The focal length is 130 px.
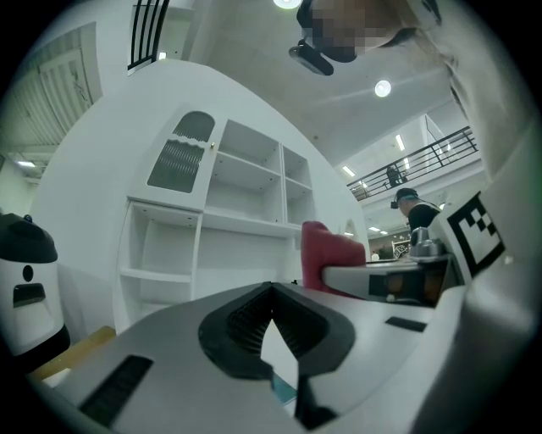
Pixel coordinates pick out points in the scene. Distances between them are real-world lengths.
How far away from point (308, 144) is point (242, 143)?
1.30m

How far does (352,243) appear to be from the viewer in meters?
0.13

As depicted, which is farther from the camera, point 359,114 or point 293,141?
point 359,114

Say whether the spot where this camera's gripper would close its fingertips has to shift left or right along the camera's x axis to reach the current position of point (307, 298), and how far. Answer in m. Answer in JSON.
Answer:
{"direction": "right", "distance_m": 0.018}

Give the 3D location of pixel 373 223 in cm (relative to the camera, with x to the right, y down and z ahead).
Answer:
(422.4, 19.1, 428.6)

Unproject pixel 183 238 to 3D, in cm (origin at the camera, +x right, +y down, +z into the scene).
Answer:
(-45.6, 10.7, 60.3)

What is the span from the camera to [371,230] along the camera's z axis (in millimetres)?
4742

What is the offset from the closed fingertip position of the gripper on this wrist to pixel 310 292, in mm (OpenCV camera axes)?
(23, 2, -26)

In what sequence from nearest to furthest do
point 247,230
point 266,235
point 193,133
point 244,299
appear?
point 244,299
point 193,133
point 247,230
point 266,235

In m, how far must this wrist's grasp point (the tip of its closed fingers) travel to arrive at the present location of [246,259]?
0.71

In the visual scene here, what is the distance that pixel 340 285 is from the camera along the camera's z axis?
11.3 cm

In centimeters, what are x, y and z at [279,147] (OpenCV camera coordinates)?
(7.3, -51.0, 84.8)

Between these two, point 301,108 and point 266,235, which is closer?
point 266,235

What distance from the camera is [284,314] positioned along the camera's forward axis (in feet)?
0.27

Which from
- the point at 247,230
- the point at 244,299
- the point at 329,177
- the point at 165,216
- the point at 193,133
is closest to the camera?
the point at 244,299

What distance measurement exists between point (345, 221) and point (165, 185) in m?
1.91

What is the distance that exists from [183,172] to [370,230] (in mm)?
6501

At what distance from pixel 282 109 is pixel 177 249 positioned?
16.869 ft

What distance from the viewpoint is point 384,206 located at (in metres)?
3.17

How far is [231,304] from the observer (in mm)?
69

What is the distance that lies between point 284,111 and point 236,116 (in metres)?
3.89

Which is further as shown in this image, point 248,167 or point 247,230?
point 247,230

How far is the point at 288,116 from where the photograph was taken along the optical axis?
388.3 centimetres

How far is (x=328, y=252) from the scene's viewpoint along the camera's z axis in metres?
0.14

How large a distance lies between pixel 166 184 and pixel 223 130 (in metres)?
0.45

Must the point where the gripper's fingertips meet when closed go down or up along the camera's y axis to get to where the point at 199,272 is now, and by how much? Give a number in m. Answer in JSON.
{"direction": "down", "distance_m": 0.240}

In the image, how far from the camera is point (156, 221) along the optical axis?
52.6cm
